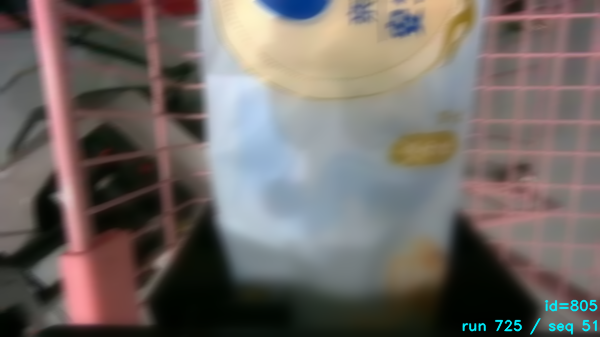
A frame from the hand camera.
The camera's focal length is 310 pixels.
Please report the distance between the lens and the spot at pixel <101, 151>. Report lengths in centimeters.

70.3 centimeters

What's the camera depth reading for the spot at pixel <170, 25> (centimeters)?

83.4 centimeters

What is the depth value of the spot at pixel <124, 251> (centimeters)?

14.8 centimeters

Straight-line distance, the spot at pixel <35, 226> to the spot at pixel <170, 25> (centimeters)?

62.7 centimeters

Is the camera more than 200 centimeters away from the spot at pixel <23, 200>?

no

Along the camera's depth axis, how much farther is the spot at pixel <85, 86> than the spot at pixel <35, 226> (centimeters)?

12.5 centimeters

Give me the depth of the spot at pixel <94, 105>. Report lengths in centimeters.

66.1 centimeters

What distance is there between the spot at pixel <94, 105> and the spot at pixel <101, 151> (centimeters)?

10.7 centimeters

